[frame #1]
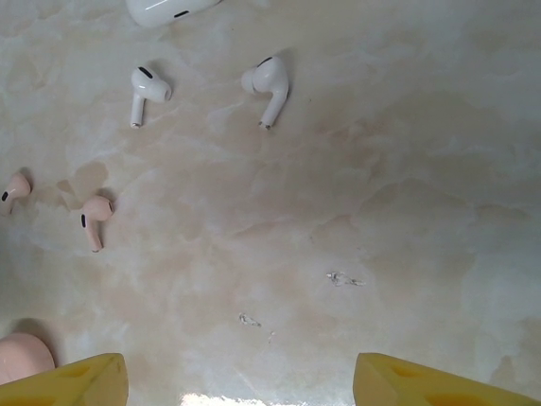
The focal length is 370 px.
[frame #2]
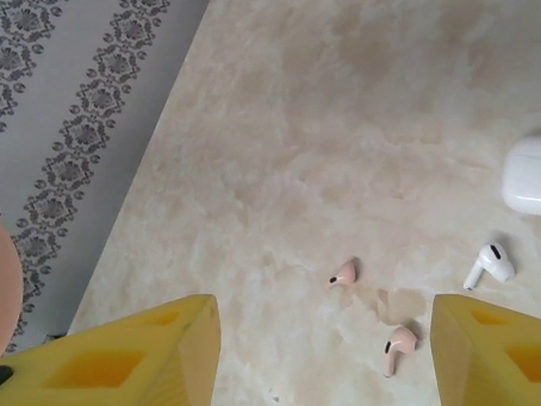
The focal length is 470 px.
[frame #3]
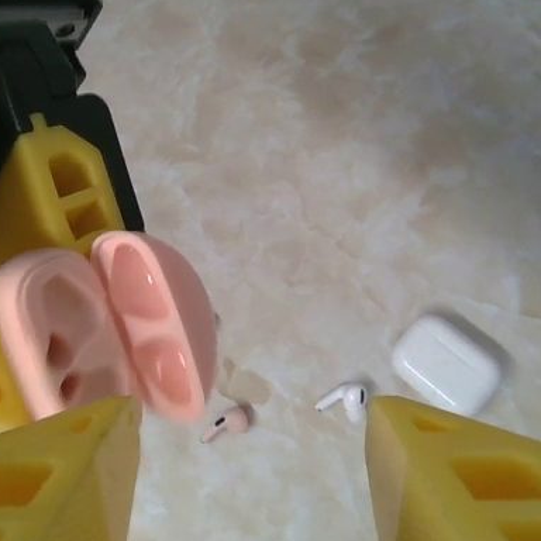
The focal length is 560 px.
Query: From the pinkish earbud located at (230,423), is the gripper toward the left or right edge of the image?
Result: Right.
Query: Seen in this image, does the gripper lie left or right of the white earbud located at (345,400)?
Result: Left.
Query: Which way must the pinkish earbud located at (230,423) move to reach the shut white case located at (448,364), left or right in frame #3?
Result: Right.
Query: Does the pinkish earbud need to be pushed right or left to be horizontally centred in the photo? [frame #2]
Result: Left.
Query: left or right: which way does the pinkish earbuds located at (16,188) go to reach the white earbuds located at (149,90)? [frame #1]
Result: Right.
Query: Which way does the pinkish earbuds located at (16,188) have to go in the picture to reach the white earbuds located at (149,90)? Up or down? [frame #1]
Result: Up.
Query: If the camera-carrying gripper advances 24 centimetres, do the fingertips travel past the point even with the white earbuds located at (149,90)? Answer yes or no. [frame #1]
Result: Yes.
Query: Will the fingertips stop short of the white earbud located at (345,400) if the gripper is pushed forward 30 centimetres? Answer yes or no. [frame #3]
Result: No.
